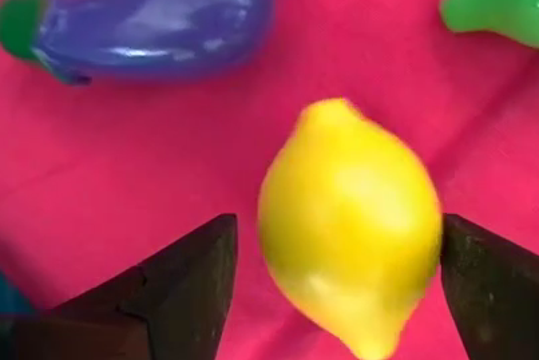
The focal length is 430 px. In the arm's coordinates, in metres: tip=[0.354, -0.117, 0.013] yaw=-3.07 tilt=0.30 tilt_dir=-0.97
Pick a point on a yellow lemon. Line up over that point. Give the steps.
Yellow lemon: pixel (348, 201)
Going straight down, the gripper lands at: (341, 234)
Gap right in the picture ~ 0.003 m
Gap up in the picture ~ 0.015 m
Picture right, in the arm's axes = (cos(yaw), sin(yaw)) = (cos(-3.07), sin(-3.07)) = (-0.997, -0.072)
Picture up, in the arm's axes = (-sin(yaw), cos(yaw)) = (0.072, -0.997)
Move = gap right * picture right + gap up * picture up = 0.003 * (-0.997, -0.072) + 0.015 * (0.072, -0.997) = (-0.002, -0.015) m
Goal = tip + move = (0.354, -0.117) + (-0.002, -0.015) = (0.352, -0.132) m
Length of the move = sqrt((-0.002)**2 + (-0.015)**2) = 0.015 m
Lined up before moving (within 0.02 m)? 0.015 < 0.02, so yes
